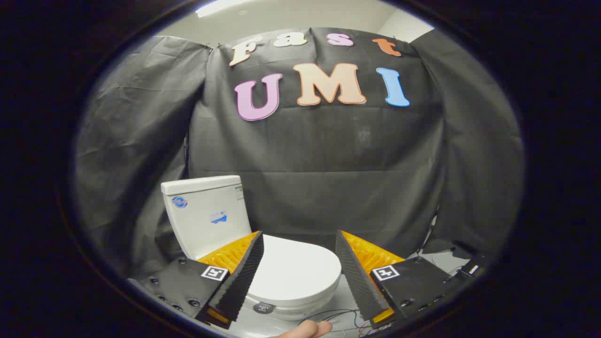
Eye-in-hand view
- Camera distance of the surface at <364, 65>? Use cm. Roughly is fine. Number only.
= 60
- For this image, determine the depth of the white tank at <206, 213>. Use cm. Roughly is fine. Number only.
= 47
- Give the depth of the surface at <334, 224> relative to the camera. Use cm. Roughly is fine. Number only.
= 74
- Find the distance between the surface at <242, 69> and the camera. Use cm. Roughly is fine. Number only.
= 69
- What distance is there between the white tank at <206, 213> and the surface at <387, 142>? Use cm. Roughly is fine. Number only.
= 87
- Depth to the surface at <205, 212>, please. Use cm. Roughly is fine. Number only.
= 47
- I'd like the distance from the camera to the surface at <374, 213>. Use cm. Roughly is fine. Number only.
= 71
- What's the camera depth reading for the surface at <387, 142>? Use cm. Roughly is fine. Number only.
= 67
